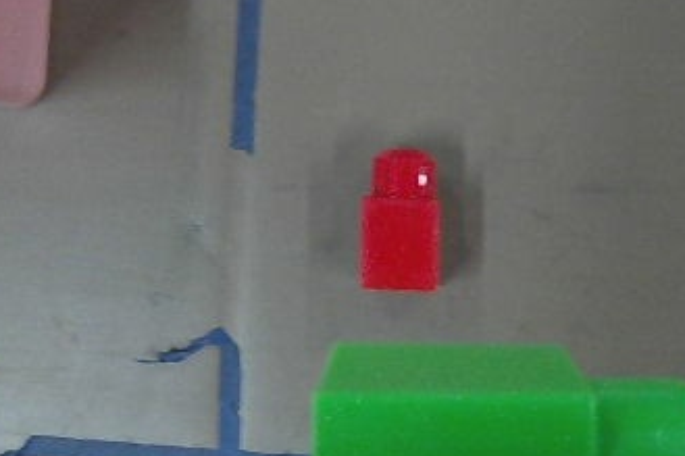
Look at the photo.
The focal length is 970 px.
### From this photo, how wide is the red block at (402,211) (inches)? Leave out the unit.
1.3

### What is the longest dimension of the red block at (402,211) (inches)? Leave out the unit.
2.3

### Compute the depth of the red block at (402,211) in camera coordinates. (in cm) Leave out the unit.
39.8

